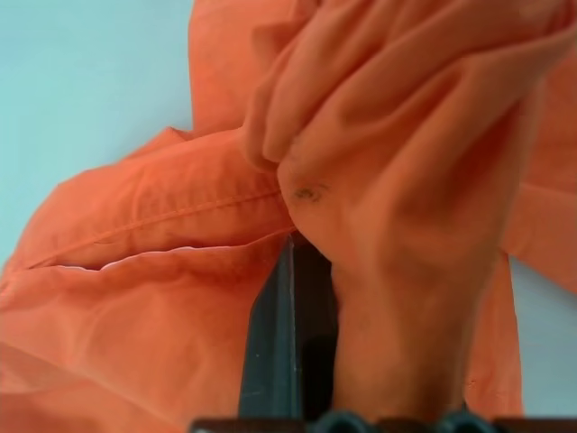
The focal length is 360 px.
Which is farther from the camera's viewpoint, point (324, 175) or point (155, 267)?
point (155, 267)

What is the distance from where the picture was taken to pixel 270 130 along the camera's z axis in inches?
2.97

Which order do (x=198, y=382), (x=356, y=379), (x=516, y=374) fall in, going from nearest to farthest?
(x=356, y=379), (x=198, y=382), (x=516, y=374)

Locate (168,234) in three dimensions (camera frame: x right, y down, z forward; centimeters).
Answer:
(-3.6, 0.5, 10.6)

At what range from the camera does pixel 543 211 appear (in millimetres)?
140

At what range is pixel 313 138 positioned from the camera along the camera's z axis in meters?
0.07

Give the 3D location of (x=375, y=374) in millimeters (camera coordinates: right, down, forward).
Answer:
(15, 27, 61)

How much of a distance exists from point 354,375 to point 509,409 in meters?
0.13

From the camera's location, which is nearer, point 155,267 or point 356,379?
point 356,379

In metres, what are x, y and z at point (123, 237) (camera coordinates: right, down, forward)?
(-0.051, 0.006, 0.109)

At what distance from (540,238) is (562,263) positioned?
0.02 meters

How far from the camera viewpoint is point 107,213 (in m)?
0.11

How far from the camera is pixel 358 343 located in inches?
2.42

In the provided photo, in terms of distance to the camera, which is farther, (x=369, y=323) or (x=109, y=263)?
(x=109, y=263)

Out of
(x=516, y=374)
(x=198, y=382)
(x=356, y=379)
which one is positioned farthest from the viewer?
(x=516, y=374)

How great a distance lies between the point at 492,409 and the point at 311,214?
0.433 ft

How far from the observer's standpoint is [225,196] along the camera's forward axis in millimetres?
101

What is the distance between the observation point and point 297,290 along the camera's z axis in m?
0.06

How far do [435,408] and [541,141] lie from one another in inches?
4.77

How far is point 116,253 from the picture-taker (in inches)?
4.36

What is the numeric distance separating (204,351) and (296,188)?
0.165 feet

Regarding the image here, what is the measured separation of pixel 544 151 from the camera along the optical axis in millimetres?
138

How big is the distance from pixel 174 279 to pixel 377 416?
69 mm
